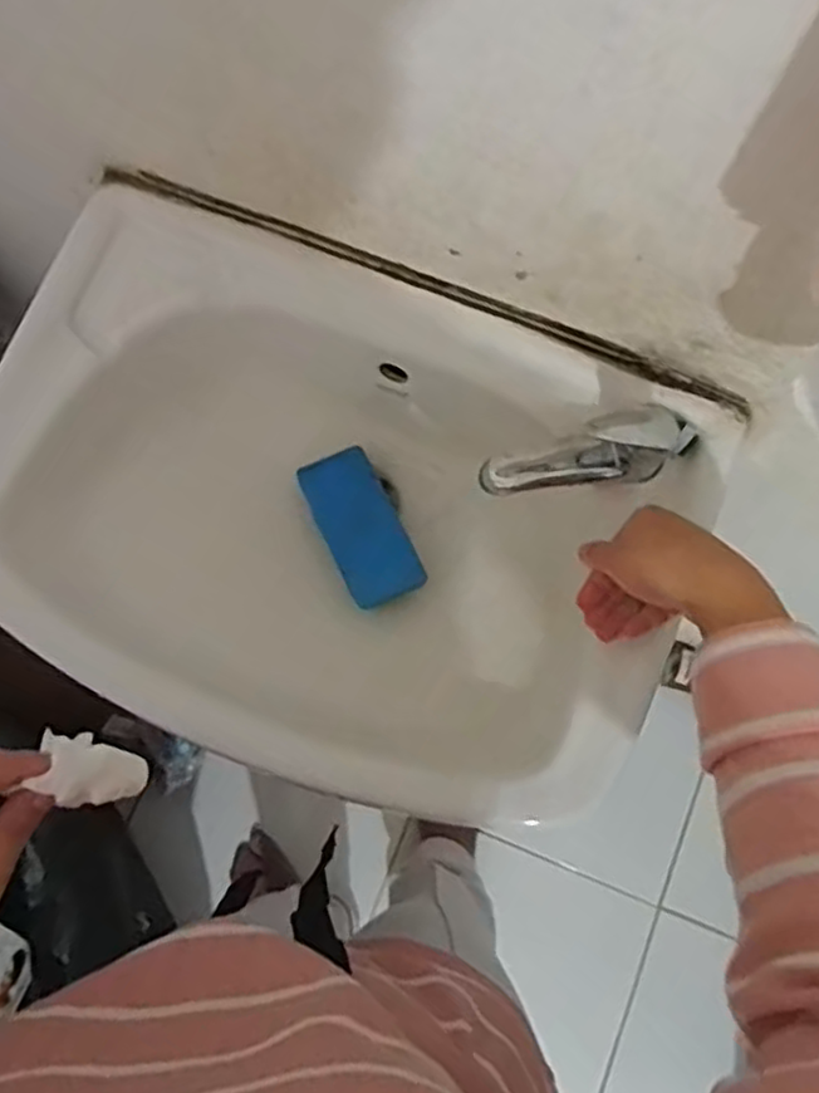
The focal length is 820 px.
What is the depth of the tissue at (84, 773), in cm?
37.2
